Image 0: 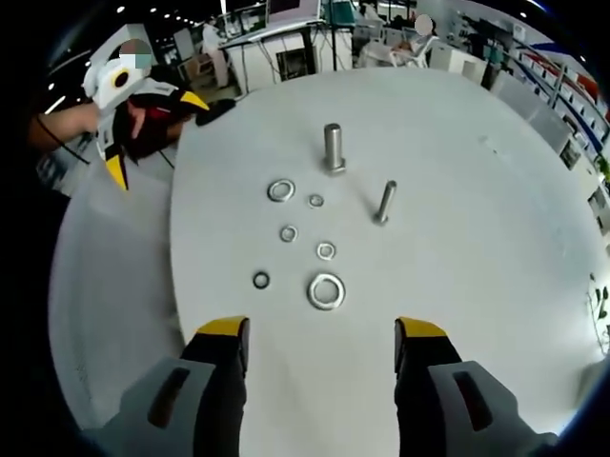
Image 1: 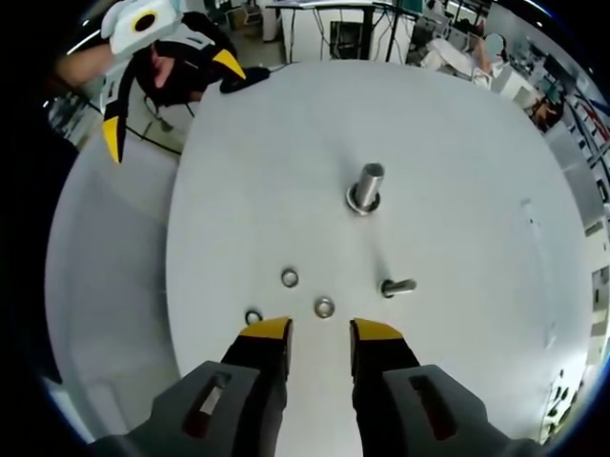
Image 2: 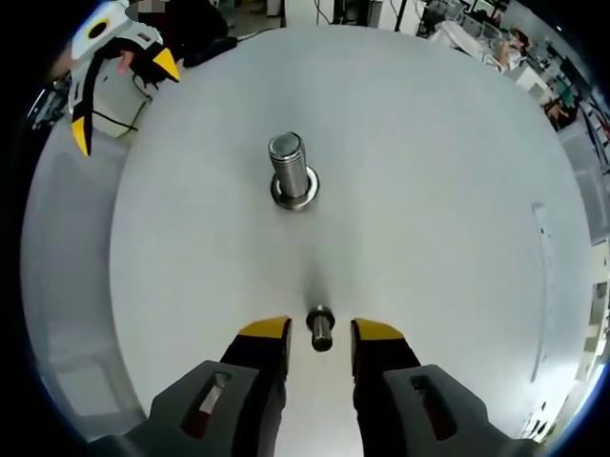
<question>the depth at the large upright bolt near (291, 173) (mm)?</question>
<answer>109 mm</answer>
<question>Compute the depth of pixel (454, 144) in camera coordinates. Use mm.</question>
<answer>173 mm</answer>
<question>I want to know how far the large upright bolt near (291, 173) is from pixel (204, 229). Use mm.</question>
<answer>99 mm</answer>
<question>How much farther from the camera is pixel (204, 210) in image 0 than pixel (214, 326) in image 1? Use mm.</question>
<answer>69 mm</answer>
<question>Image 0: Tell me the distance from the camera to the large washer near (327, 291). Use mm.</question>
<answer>183 mm</answer>
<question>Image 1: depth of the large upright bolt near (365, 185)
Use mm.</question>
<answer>169 mm</answer>
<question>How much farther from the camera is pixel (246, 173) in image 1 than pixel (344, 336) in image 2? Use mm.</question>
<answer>104 mm</answer>
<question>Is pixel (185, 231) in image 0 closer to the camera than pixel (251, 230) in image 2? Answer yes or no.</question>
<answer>no</answer>
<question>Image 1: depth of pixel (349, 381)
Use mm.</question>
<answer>157 mm</answer>
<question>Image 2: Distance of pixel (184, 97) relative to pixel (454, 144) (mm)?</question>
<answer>367 mm</answer>
